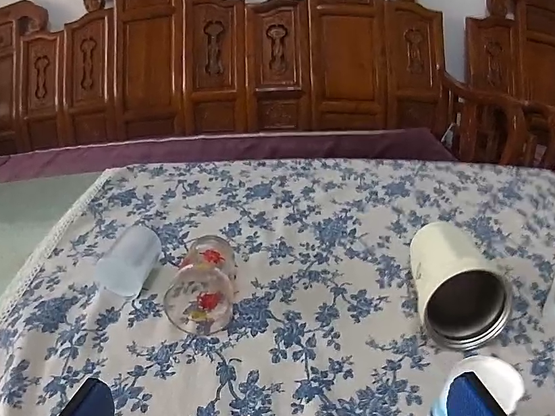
What distance is the frosted cup at (x=129, y=260) from the camera at?
43.5 cm
how wide would u say the frosted cup at (x=129, y=260) is
5.6 cm
